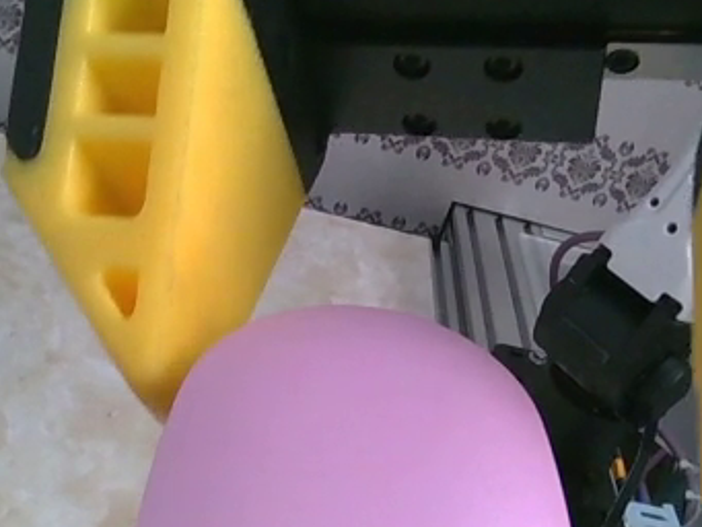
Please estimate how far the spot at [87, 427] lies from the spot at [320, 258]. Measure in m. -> About 0.259 metres.
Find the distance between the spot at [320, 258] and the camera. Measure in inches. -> About 26.0 inches.
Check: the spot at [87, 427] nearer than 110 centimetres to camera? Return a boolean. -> True
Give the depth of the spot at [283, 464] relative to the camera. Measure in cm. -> About 7.4 centimetres.
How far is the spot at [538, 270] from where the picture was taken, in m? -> About 0.733 metres.
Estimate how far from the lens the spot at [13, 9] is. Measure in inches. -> About 27.7 inches.
